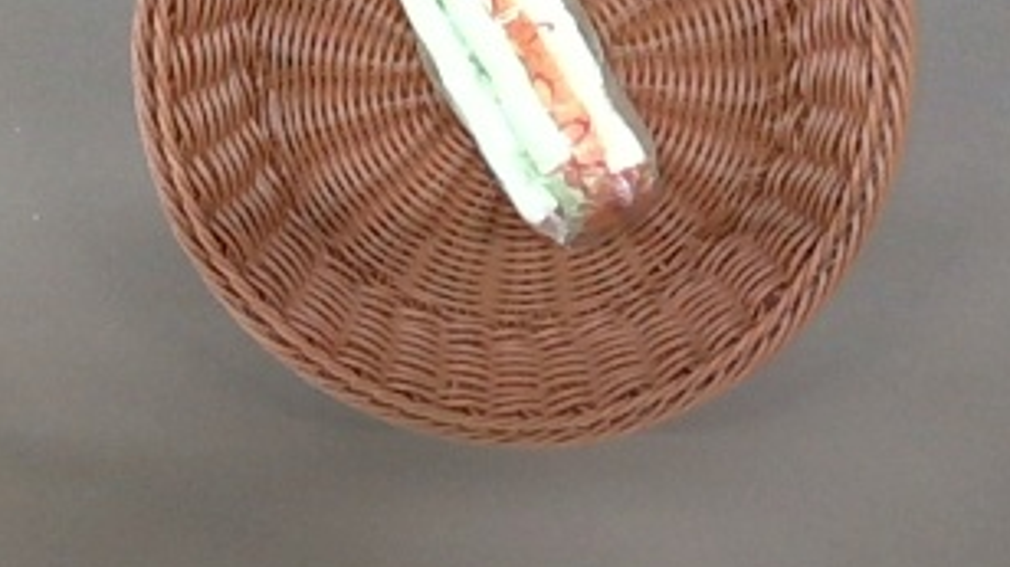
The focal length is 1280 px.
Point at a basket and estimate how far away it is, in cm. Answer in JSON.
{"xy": [267, 191], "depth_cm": 53.2}
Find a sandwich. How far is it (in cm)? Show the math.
Location: (516, 54)
Endpoints: (446, 90), (579, 12)
Apparent span = √((579 − 446)² + (90 − 12)²) = 154 px
True span ≈ 5.3 cm
Distance from the camera = focal length × true span / apparent span = 1280 × 5.3 / 154 = 44.1 cm
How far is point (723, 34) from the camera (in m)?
0.509
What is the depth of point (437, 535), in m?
0.605
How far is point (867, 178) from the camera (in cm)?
48.4
